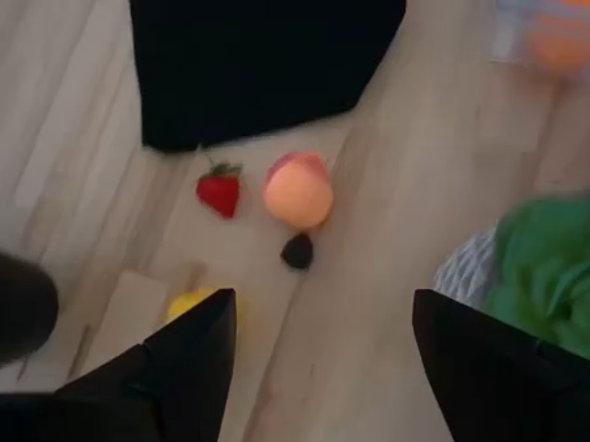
To grasp the orange ball at (300, 188), what opening width is needed? (Unit: centimeters) Return JSON.
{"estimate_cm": 4.5}
Can I get the width of the strawberry? (Unit: centimeters) Return JSON.
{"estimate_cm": 3.0}
